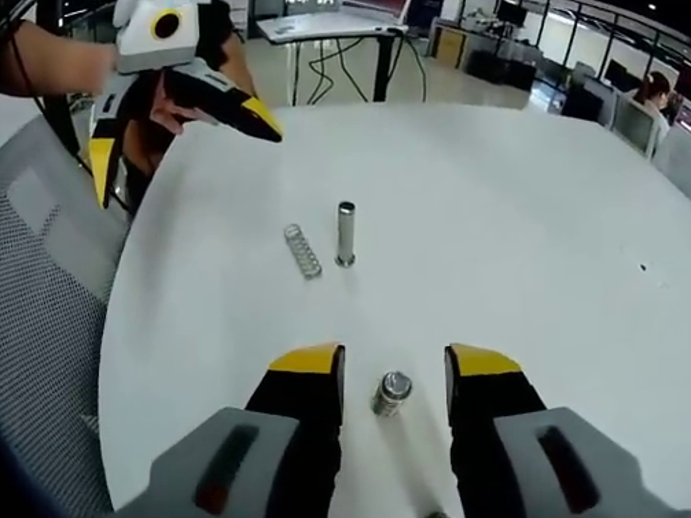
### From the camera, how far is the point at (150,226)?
Somewhere near 27.2cm.

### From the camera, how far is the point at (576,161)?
Somewhere near 44.1cm.

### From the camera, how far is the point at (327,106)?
Somewhere near 50.3cm.

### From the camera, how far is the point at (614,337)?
Somewhere near 18.1cm.

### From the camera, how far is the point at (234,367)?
Somewhere near 18.1cm.

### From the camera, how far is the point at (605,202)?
Somewhere near 34.5cm.

